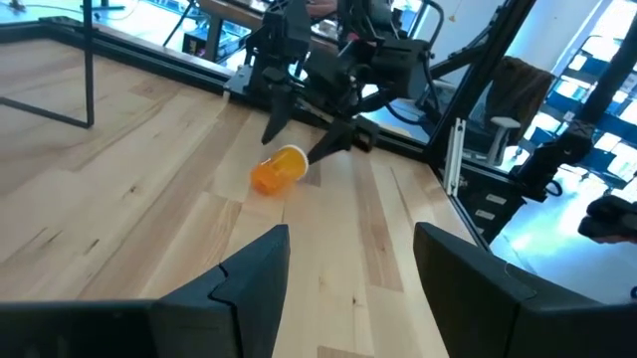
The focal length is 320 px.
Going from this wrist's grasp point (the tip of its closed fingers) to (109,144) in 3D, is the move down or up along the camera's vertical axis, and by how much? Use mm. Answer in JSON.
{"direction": "up", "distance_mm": 60}

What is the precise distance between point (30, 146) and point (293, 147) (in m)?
0.256

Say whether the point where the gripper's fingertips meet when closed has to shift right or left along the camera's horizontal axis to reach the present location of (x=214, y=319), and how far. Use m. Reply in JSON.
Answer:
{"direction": "left", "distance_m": 0.027}

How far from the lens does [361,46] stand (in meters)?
0.422

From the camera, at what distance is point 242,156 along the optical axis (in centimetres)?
42.7

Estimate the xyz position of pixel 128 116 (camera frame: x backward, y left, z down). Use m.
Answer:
(-0.412, 0.248, -0.084)

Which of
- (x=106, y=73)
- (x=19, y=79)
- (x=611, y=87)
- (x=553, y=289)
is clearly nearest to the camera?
(x=553, y=289)

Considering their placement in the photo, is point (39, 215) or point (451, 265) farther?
point (39, 215)

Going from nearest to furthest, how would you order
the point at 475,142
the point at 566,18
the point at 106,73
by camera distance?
1. the point at 106,73
2. the point at 475,142
3. the point at 566,18

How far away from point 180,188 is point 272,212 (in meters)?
0.097

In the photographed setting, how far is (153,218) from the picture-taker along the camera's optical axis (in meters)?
0.284

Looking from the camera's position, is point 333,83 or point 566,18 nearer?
point 333,83

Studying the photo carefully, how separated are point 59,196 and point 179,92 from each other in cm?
30.7

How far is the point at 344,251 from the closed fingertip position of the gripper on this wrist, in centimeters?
23.5

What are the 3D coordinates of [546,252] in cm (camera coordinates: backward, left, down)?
(-248.1, -174.9, 54.5)

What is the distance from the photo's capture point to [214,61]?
1.813 metres

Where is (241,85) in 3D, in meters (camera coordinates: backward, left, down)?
(-0.594, 0.149, -0.179)

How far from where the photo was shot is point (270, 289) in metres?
0.081

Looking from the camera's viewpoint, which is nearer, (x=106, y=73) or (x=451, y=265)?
(x=451, y=265)

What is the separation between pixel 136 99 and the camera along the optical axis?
45.8 cm

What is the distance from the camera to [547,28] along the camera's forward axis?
3.371 meters

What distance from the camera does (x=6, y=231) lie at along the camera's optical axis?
8.95 inches

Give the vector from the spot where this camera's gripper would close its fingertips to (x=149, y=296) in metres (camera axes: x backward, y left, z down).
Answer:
(-0.113, 0.130, 0.061)

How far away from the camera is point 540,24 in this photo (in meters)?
3.356

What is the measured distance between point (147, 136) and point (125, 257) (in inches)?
7.69

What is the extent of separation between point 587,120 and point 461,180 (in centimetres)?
24.5

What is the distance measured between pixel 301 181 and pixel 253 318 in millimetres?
359
